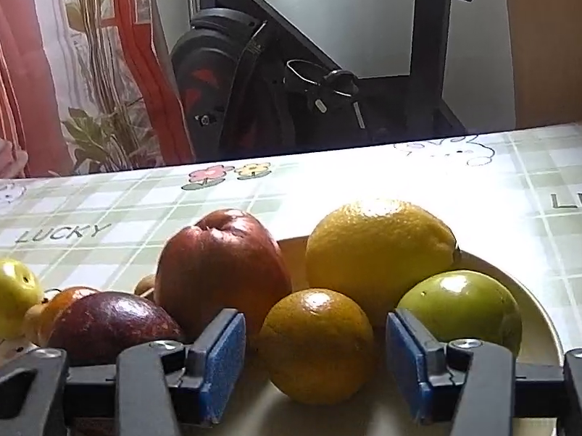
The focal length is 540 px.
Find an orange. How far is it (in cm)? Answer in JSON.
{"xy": [316, 353], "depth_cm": 18.1}
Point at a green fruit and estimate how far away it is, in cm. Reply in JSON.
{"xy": [462, 306], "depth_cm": 17.5}
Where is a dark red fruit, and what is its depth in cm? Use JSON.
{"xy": [114, 321], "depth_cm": 17.8}
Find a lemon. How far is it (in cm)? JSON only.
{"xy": [377, 251], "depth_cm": 21.3}
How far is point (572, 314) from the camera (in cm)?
21.8
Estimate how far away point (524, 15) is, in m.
0.516
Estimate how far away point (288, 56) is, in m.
1.166
